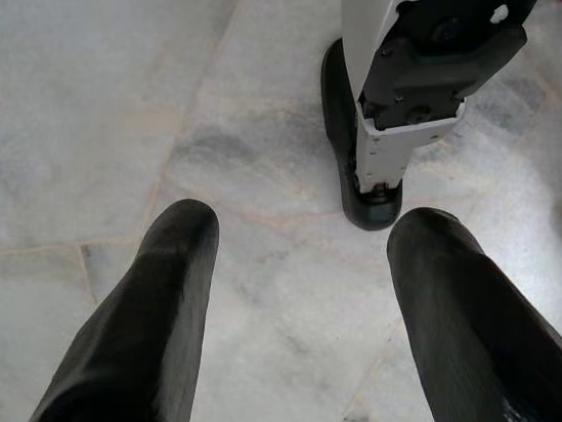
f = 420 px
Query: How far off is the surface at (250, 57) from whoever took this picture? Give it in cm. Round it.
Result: Roughly 44 centimetres.
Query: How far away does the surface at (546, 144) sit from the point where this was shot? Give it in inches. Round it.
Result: It's about 19 inches away.
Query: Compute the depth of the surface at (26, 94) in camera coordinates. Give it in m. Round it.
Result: Roughly 0.44 metres.
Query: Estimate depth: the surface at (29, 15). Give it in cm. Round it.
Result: The depth is 42 centimetres.
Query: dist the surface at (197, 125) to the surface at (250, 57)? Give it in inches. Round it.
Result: roughly 4 inches
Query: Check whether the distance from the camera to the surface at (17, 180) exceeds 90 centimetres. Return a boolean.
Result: false
